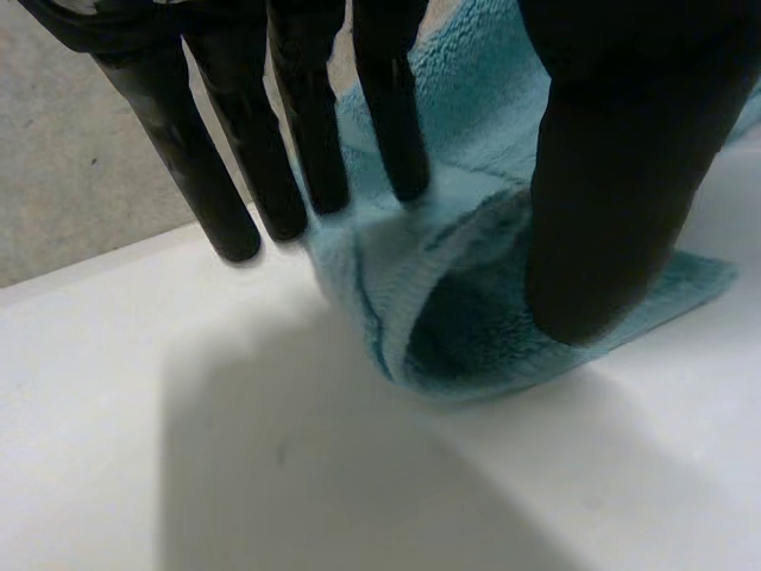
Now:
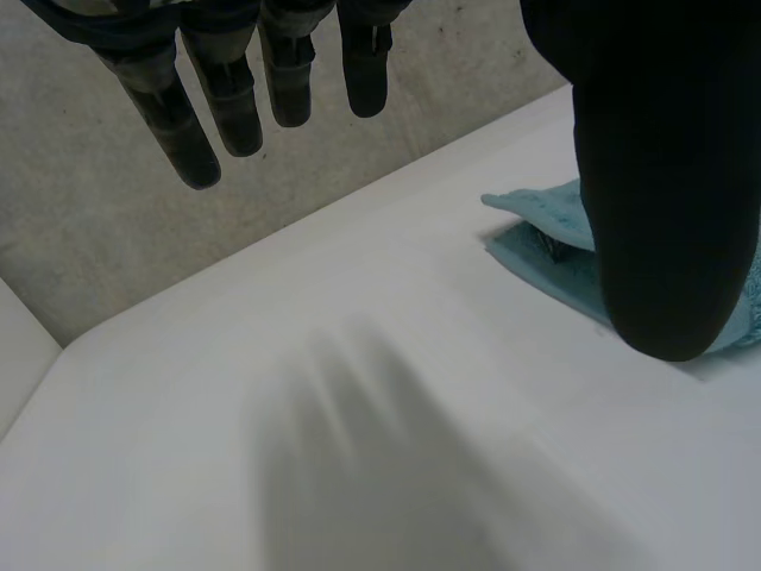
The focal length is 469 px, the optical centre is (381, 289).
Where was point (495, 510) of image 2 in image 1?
out of view
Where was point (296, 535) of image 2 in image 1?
out of view
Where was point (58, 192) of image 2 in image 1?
out of view
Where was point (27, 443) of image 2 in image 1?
out of view
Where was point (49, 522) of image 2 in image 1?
out of view
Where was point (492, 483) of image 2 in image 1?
out of view
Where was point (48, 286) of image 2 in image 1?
out of view
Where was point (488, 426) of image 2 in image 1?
out of view
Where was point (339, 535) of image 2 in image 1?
out of view
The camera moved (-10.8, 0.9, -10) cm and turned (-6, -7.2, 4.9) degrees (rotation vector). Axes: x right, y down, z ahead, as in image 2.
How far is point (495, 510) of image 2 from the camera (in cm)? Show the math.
Match in image 1: out of view, so can't triangulate
Depth ≈ 18.6 cm
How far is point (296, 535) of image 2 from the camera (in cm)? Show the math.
Match in image 1: out of view, so can't triangulate
Depth ≈ 21.0 cm
